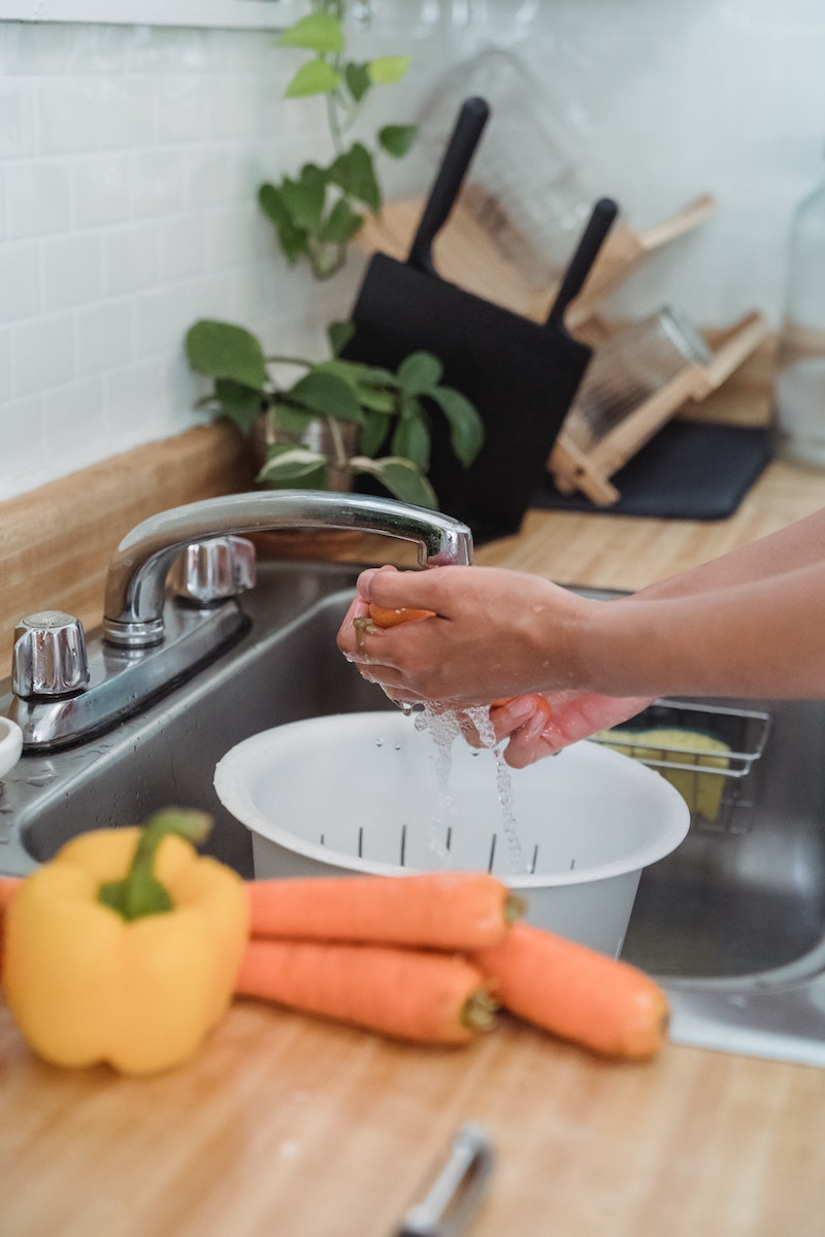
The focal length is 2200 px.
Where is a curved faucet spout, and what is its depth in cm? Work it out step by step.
Position in the image: (249, 517)
Edge pixels: (107, 576), (457, 520)
Size in pixels = √((457 − 107)² + (576 − 520)²) = 354 px
Physical size ≈ 19.6 cm
Distance from the camera = focal length × physical size / size in pixels = 2200 × 19.6 / 354 = 121.8 cm
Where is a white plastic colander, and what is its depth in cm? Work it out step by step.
Position in the image: (453, 815)
Edge pixels: (216, 774), (671, 848)
Size in pixels = √((671 − 216)² + (848 − 774)²) = 461 px
Physical size ≈ 25.8 cm
Distance from the camera = focal length × physical size / size in pixels = 2200 × 25.8 / 461 = 123.1 cm
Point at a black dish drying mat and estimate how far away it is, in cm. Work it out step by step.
Position in the image: (680, 475)
Edge pixels: (533, 505), (770, 450)
Size in pixels = √((770 − 533)² + (505 − 450)²) = 243 px
Physical size ≈ 20.2 cm
Distance from the camera = focal length × physical size / size in pixels = 2200 × 20.2 / 243 = 182.9 cm
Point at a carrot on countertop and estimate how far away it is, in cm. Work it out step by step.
Position in the image: (386, 909)
Edge pixels: (250, 907), (522, 909)
Size in pixels = √((522 − 250)² + (909 − 907)²) = 272 px
Physical size ≈ 11.9 cm
Distance from the camera = focal length × physical size / size in pixels = 2200 × 11.9 / 272 = 96.2 cm
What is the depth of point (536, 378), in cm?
155.6
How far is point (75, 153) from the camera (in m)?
1.362
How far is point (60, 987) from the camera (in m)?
0.908
